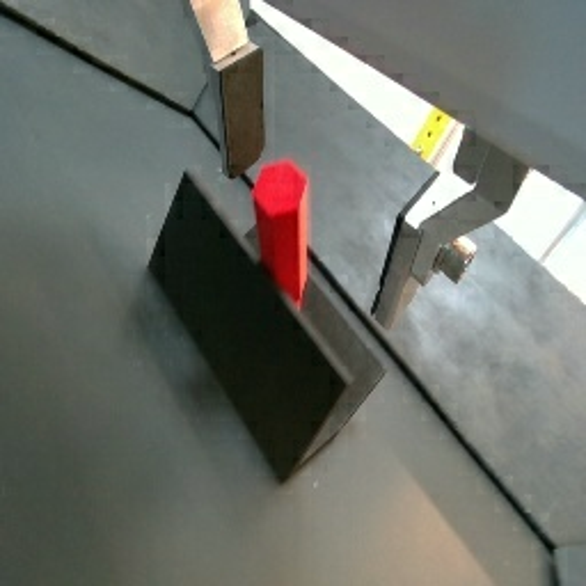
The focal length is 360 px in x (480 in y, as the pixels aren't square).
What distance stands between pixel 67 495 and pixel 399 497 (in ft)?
0.573

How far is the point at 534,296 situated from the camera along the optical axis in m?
0.388

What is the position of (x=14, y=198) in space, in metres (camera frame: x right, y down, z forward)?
(-0.132, -0.036, 0.173)

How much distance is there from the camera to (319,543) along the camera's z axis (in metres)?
0.150

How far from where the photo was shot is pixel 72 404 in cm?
12.3

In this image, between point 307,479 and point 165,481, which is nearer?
point 165,481

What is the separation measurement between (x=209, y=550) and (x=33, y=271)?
0.113 meters

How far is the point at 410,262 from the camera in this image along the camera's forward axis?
0.105 meters

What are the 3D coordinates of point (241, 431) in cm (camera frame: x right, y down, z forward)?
(-2.1, 4.7, 16.6)

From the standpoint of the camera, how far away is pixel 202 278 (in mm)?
183

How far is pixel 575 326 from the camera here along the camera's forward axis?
0.373 m

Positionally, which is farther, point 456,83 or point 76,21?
point 76,21

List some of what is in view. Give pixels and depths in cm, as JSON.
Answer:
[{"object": "dark fixture", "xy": [252, 344], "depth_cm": 16.7}, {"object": "yellow marker", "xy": [429, 133], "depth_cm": 52.2}]

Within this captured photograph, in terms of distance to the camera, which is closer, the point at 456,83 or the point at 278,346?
the point at 456,83

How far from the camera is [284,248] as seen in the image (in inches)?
6.06

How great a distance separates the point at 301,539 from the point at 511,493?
0.259 m

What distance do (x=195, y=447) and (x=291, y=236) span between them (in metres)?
0.075

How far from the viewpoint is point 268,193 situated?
14.2cm
